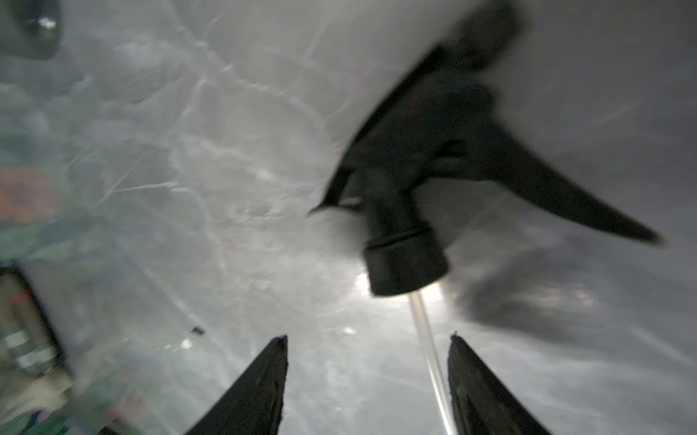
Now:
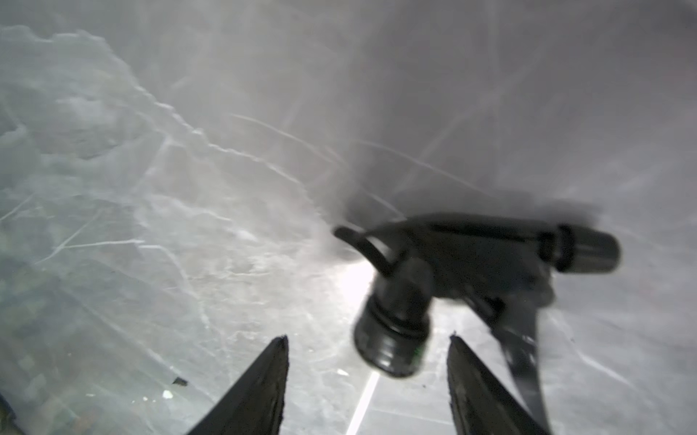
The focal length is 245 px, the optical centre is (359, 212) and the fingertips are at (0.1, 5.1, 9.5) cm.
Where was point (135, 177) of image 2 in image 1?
[172, 119]
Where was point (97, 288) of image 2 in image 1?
[135, 232]
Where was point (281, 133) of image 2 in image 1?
[303, 64]
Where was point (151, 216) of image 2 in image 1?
[184, 158]
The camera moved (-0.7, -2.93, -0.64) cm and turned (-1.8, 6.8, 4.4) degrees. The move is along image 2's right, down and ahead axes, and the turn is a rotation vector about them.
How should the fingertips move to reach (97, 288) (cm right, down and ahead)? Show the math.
Match in image 1: (135, 232)
Lens distortion: small, but non-square pixels can throw off triangulation
Depth ≈ 18.6 cm
Right of the camera ≈ -20.1 cm
Down from the camera ≈ 5.4 cm
Offset = (right, down, depth) - fingertips = (-20.1, 5.4, 18.6) - (0.1, 5.1, 9.5) = (-20.2, 0.3, 9.1) cm
If I closed now, would that point be between the fingertips? no
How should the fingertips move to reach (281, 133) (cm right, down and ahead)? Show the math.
Match in image 1: (303, 64)
Lens distortion: small
Corrected for the turn = (303, 64) rotated by (1.8, -6.8, -4.4) degrees = (258, 53)
Parallax in y = 53 - 133 = -80 px
Pixels from centre = 53 - 212 = -159 px
Depth = (focal length * move down - pixels from centre * move ahead) / parallax = (245 * (-2.93) - (-159) * (-0.64)) / (-80) = (-717.85 - 101.76) / (-80) = -819.61 / (-80) = 10.2 cm
Right of the camera ≈ -3.3 cm
Down from the camera ≈ -3.1 cm
Offset = (right, down, depth) - fingertips = (-3.3, -3.1, 10.2) - (0.1, 5.1, 9.5) = (-3.4, -8.2, 0.7) cm
If I closed now, would that point be between the fingertips? no
